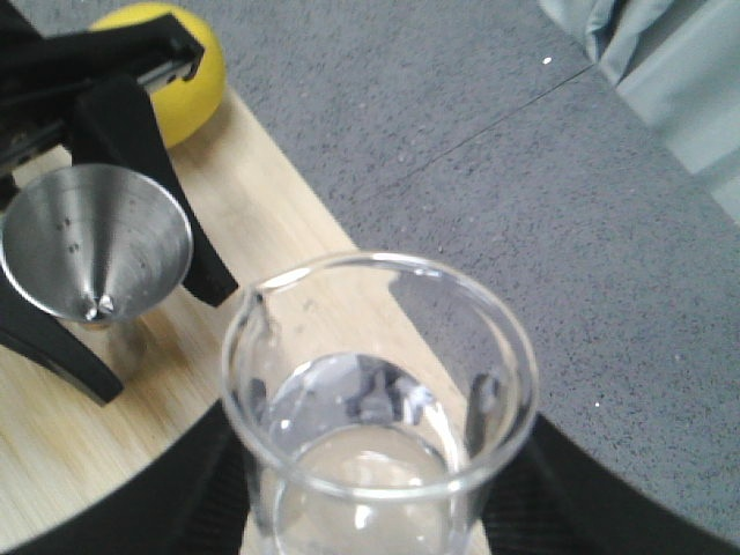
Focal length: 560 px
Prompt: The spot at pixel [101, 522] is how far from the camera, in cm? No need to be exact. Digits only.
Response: 7

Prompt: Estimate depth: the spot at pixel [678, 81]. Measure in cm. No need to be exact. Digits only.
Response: 47

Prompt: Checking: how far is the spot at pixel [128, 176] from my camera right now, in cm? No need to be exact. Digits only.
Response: 16

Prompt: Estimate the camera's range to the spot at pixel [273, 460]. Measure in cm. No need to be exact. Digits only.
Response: 9

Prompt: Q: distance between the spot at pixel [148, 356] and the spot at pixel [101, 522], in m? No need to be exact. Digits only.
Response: 0.21

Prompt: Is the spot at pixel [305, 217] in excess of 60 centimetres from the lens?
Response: nope

